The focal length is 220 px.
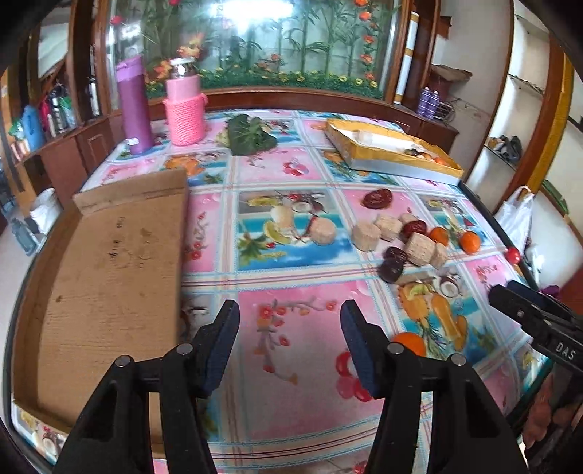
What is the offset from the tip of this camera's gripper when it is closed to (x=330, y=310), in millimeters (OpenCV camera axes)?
(35, 22, 57)

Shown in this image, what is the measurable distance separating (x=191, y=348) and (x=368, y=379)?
6.8 centimetres

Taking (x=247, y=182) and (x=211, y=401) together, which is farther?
(x=247, y=182)

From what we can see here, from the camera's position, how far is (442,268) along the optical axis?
0.23 m

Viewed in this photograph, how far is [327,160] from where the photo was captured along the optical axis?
0.38m

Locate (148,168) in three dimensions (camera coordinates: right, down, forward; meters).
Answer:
(-0.256, -0.139, 0.329)

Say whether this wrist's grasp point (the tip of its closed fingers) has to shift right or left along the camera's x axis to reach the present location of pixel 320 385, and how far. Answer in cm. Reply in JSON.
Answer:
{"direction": "right", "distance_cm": 2.2}

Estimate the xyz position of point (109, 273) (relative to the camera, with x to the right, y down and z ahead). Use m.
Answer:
(-0.191, 0.030, 0.179)

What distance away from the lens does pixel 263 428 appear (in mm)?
117

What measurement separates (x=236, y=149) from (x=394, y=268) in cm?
31.5

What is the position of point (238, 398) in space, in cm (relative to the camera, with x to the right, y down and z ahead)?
(-3.7, 10.9, 13.0)

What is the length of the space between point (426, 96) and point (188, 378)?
1.71 meters

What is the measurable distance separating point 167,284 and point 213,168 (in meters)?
0.22

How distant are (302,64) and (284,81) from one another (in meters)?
0.17

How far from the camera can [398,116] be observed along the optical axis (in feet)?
3.88

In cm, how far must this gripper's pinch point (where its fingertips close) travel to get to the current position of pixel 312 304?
6.5

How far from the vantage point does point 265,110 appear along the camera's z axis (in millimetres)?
516

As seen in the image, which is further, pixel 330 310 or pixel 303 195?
pixel 303 195

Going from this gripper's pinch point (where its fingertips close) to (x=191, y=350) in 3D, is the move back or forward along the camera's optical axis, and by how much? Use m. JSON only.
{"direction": "back", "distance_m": 0.057}

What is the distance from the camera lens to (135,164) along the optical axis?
34.0cm

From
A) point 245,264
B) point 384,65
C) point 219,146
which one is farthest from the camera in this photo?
point 384,65

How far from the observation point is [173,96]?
31.0 cm

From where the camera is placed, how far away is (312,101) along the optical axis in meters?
1.10

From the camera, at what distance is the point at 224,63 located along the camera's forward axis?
3.033 feet

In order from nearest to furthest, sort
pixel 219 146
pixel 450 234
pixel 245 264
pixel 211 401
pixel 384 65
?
pixel 211 401
pixel 245 264
pixel 450 234
pixel 219 146
pixel 384 65

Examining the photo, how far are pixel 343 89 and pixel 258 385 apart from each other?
4.890ft

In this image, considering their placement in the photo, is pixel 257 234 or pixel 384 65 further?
pixel 384 65
